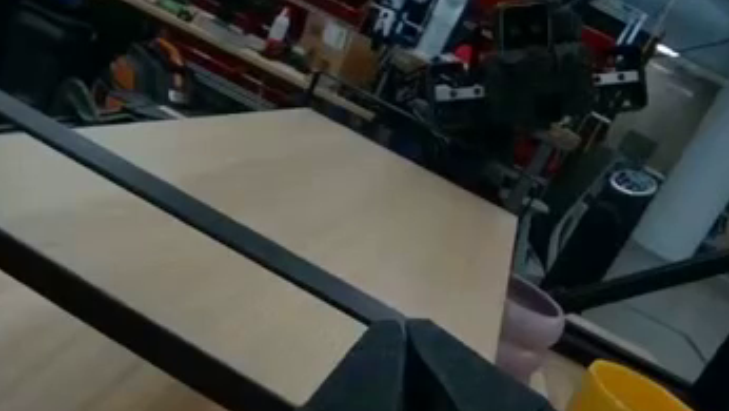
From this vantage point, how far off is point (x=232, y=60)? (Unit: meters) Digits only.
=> 3.050
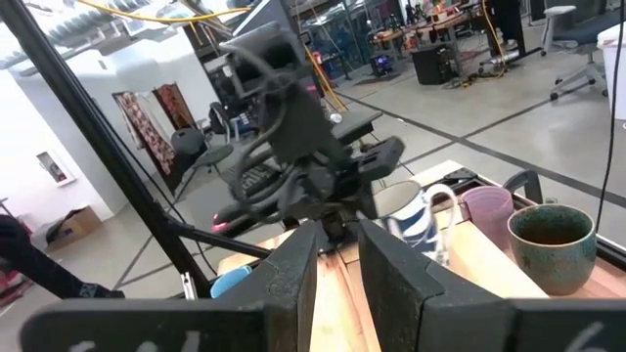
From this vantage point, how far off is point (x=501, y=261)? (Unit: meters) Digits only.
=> 0.388
